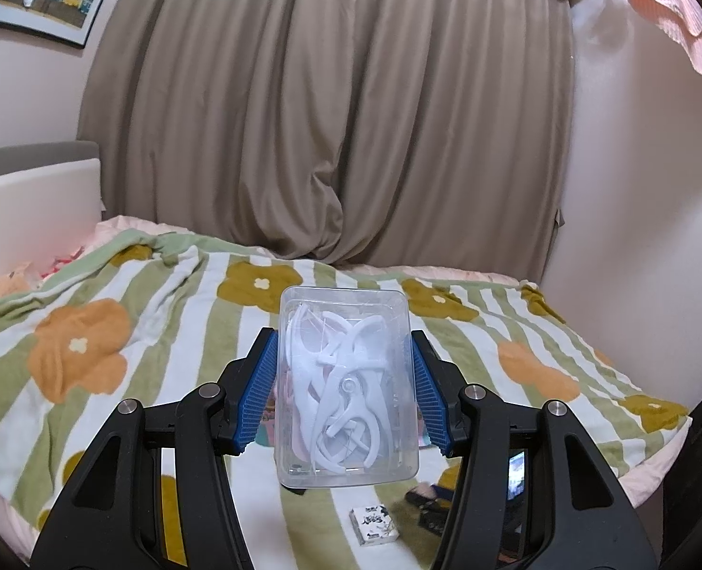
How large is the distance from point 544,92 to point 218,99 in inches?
57.93

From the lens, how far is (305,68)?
0.787 m

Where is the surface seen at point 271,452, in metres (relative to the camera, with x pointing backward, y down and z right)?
(-0.379, 0.256, -0.116)

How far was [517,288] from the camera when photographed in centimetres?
111.6

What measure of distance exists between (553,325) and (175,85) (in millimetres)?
1652

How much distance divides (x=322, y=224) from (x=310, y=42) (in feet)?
2.194

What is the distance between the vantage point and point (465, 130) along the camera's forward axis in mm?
1021

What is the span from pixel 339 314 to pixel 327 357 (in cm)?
1.9

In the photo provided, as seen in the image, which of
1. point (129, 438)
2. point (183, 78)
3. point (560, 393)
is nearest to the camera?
point (129, 438)

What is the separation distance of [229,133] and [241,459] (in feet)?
3.321

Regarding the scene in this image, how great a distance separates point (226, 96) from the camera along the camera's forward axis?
816mm

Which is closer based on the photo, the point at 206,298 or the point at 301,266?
the point at 206,298

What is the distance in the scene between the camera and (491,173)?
3.653 feet

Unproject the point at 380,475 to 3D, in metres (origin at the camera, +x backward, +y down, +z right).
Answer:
(-0.098, 0.076, 0.012)

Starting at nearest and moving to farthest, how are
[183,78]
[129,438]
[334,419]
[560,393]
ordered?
[129,438] → [334,419] → [560,393] → [183,78]

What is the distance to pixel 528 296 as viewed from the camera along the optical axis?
107.1 cm

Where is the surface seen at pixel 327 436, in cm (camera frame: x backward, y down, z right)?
(-10.2, 5.9, -0.9)

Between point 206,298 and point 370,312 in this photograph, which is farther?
point 206,298

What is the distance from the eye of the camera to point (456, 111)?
0.992m

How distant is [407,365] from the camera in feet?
0.372

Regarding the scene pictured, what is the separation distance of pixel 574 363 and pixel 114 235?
4.845 feet

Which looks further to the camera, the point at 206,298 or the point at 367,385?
the point at 206,298

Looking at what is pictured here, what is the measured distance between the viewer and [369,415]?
0.350 feet
